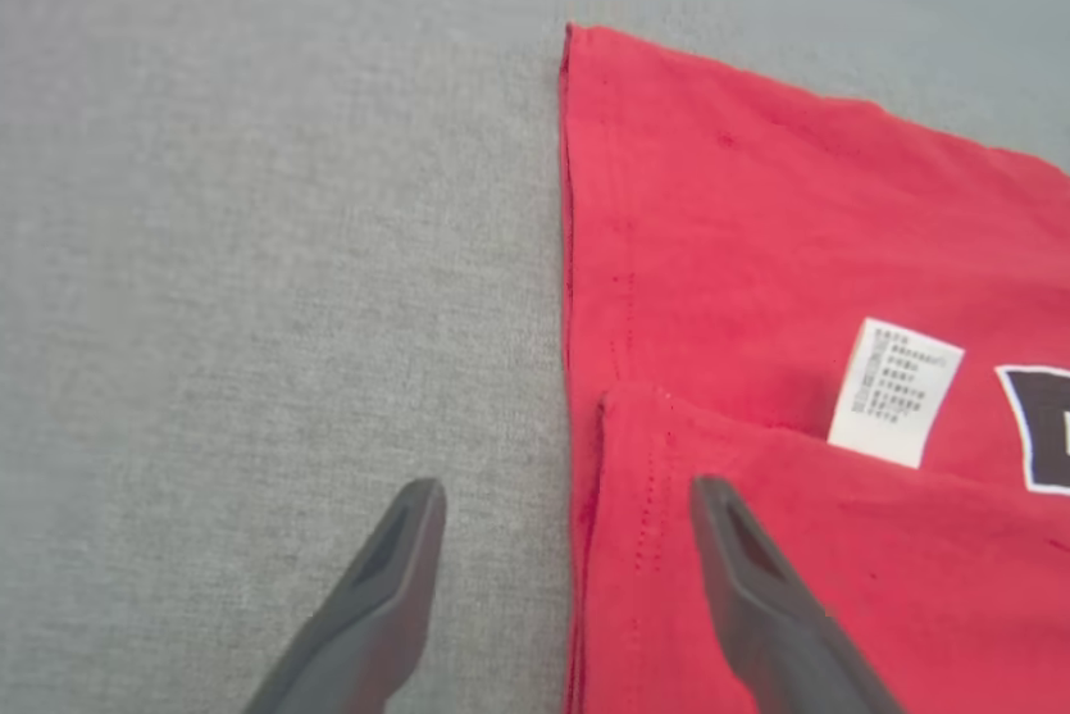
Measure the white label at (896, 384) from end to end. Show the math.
True size: about 3.2 cm
Edge pixels: (873, 455), (915, 331)
Size in pixels = sqrt((915 - 873)^2 + (455 - 331)^2) = 131 px
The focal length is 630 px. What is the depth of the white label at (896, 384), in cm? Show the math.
Distance = focal length * true size / size in pixels = 630 * 3.2 / 131 = 15.4 cm
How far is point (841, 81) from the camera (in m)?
0.263
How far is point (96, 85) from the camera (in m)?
0.171
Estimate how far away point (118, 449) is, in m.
0.133
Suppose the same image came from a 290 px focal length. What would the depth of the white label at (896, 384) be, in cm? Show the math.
Distance = focal length * true size / size in pixels = 290 * 3.2 / 131 = 7.1 cm
